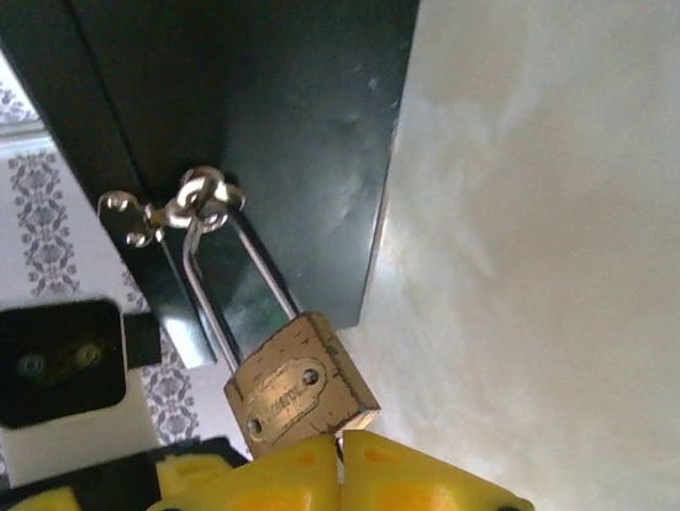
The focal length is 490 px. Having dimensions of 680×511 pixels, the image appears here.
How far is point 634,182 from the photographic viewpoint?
0.062m

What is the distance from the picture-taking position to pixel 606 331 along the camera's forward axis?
7.2 centimetres

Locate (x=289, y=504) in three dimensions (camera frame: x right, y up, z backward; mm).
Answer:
(-7, -37, -70)

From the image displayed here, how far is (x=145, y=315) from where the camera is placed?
18.6cm

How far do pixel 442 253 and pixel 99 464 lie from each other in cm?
13.6

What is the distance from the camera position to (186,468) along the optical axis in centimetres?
15.0

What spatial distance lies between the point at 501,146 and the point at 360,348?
0.561 feet

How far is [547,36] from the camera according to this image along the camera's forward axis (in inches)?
2.86

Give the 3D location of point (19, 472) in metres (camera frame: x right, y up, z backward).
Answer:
(-0.106, -0.072, -0.155)

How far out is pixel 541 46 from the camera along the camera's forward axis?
0.074 m

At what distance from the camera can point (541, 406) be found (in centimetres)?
9.3

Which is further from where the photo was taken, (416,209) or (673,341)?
(416,209)

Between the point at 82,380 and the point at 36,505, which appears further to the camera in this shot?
the point at 82,380

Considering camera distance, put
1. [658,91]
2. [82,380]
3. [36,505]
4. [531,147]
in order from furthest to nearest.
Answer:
[82,380]
[36,505]
[531,147]
[658,91]

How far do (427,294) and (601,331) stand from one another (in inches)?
2.75

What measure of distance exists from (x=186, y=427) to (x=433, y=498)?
75.4cm

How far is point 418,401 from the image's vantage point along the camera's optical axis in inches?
6.67

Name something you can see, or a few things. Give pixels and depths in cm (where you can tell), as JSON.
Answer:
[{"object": "shackle", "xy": [236, 286]}, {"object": "padlock", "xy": [299, 393], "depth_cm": 10.0}]
